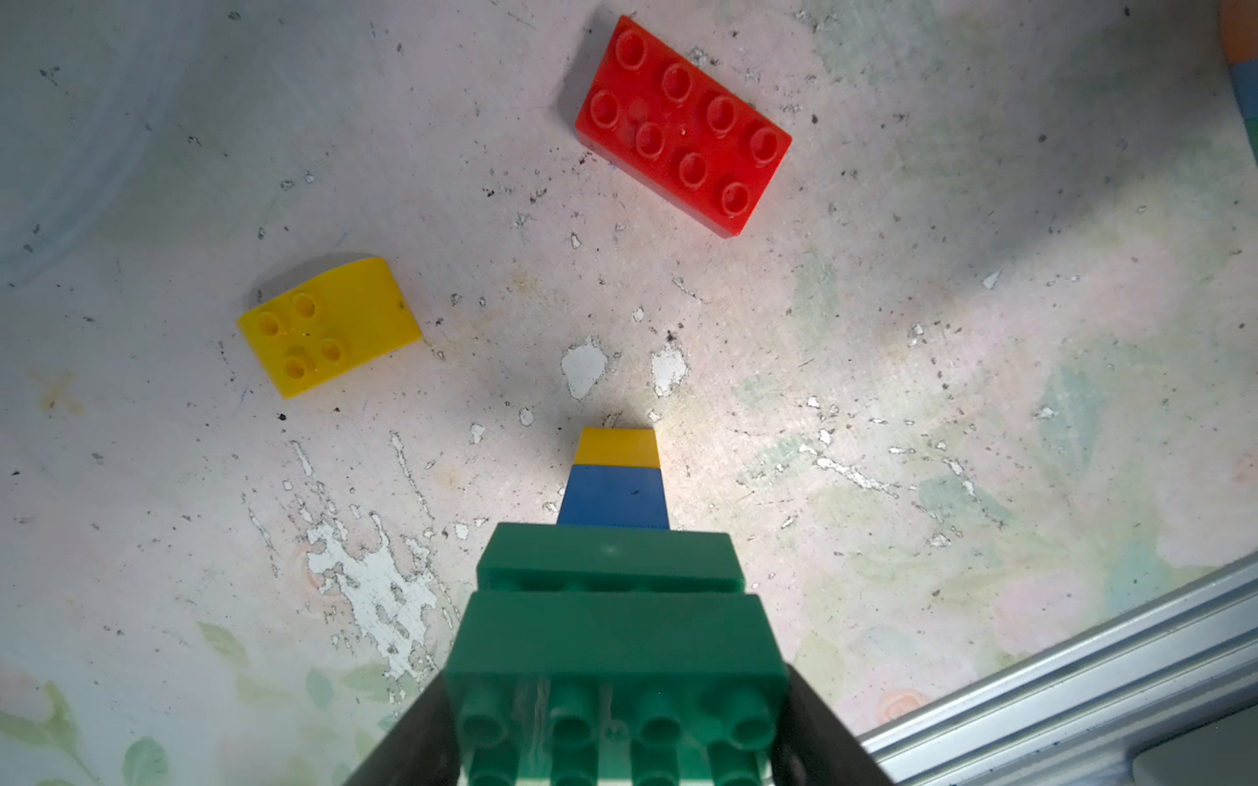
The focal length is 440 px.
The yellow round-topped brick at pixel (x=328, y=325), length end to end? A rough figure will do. ~58 mm.
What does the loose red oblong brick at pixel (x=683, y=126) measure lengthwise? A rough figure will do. ~63 mm.
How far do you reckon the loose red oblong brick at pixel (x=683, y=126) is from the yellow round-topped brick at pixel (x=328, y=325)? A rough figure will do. ~140 mm.
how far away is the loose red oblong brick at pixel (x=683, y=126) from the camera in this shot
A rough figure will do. ~141 mm.
